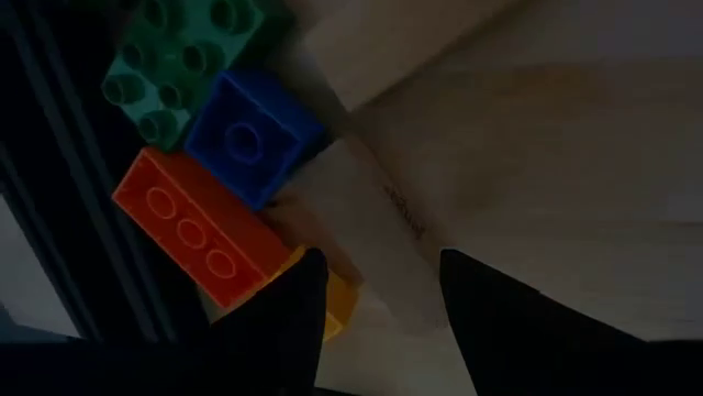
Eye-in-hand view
**Question:** After rotating the image 180 degrees, would the green brick located at [180, 61] be shown lower than the blue brick located at [247, 139]?
**Answer:** Yes

**Question:** From the camera's view, which way should the gripper move to get away from the green brick located at [180, 61]: right or left?
**Answer:** Right

**Question:** From the middle of the image, which direction, right or left, should a sideways sweep go so that it meets the green brick located at [180, 61] on its way to the border?
**Answer:** Left

**Question:** Seen from the camera, to align the gripper with the blue brick located at [247, 139], should I move the gripper right or left?
**Answer:** Left

